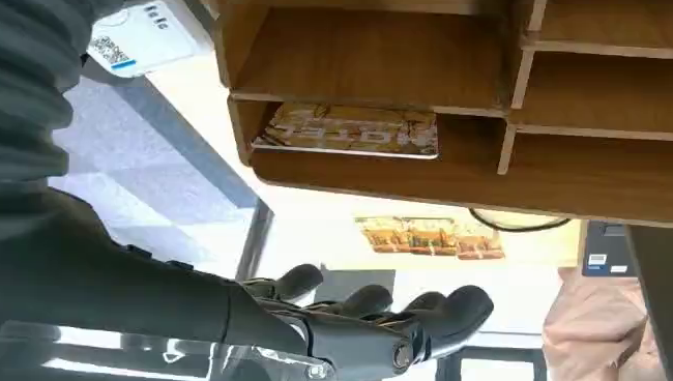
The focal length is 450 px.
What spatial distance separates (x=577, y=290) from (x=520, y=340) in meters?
2.489

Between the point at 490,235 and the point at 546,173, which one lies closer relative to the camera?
the point at 546,173

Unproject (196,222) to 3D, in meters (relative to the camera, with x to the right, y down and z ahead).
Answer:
(-0.694, 0.158, 2.286)

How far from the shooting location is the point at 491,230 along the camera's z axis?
0.458 metres

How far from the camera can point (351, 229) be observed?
0.506 meters

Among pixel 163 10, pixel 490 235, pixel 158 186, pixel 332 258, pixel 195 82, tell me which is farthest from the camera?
pixel 158 186

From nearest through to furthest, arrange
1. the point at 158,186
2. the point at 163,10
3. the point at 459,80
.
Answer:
the point at 459,80
the point at 163,10
the point at 158,186

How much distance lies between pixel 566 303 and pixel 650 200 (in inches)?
28.81

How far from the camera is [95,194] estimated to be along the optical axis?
86.23 inches

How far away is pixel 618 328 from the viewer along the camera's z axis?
736 mm

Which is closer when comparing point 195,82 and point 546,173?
point 546,173

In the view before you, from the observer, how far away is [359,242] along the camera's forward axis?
0.534 m

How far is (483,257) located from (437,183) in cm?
38.1

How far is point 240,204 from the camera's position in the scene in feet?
6.754

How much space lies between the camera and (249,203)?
203.4cm

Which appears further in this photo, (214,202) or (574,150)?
(214,202)

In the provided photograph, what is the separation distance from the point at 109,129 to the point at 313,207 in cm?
151.2

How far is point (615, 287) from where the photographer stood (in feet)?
2.353

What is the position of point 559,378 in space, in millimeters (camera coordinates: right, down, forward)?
(410, 346, 790)

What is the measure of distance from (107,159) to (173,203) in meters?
0.356

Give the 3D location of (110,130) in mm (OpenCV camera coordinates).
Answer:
(-843, -223, 1732)

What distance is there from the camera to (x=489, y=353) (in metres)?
3.211

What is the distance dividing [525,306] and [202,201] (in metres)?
1.864
